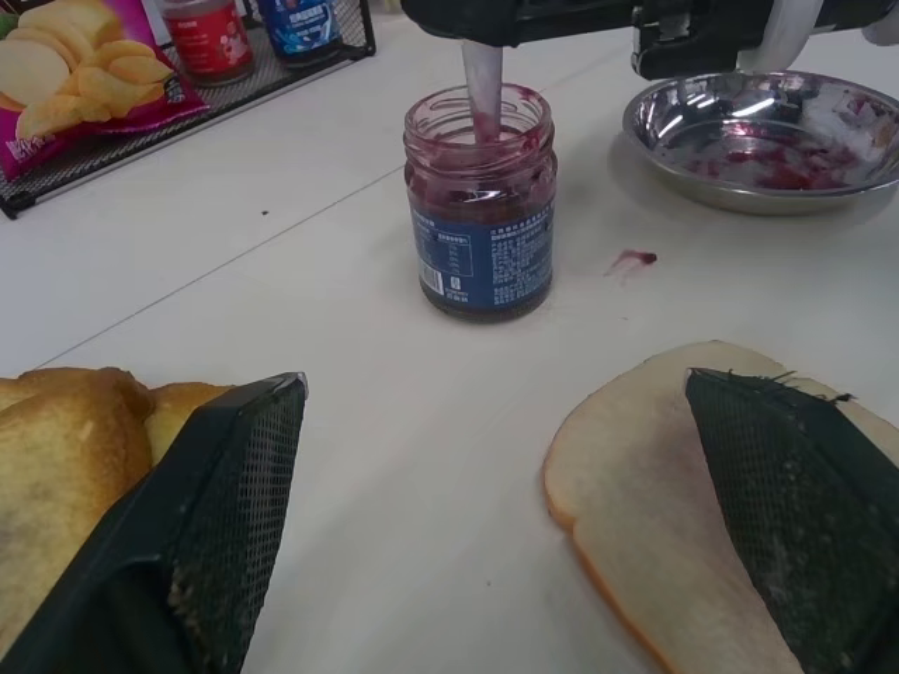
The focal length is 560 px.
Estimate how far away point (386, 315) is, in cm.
24.2
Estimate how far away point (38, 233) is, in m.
0.316
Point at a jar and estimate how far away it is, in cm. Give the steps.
Pixel: (482, 197)
Endpoints: (410, 202), (552, 202)
Span in pixels = 552 - 410 = 142 px
Real span: about 5.1 cm
Distance = focal length * real span / span in pixels = 560 * 5.1 / 142 = 20.1 cm
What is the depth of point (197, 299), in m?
0.261
